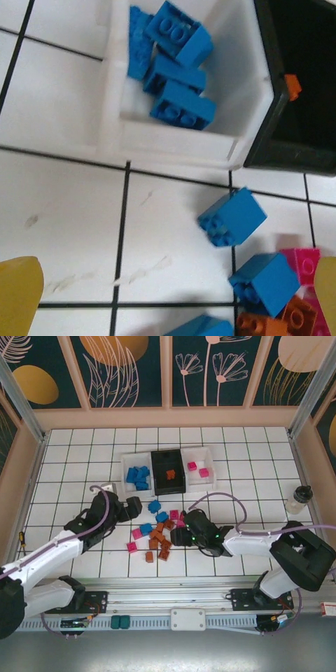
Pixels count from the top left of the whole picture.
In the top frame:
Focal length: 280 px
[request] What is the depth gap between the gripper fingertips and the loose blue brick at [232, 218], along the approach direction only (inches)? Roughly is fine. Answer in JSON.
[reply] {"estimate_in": 4}
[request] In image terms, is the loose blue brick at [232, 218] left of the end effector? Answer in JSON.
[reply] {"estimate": false}
